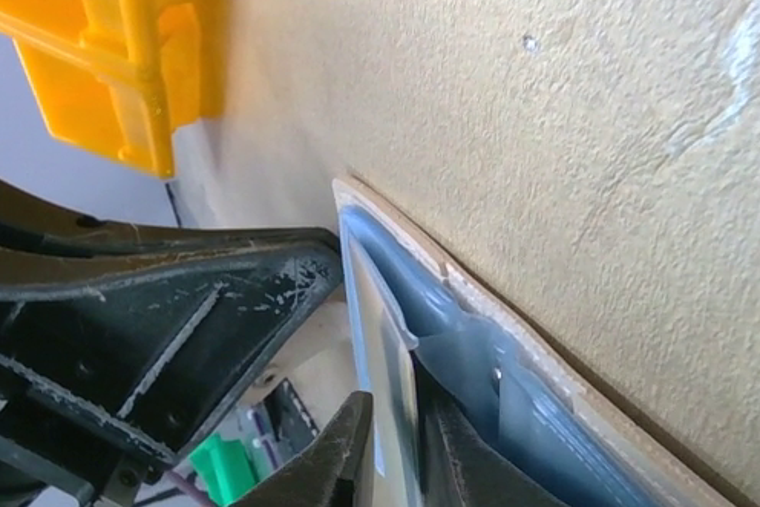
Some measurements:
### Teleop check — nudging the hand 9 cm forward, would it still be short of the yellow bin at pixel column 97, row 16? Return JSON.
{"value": true}

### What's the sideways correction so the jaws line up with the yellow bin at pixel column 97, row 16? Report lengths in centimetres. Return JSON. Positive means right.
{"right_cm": -10.7}

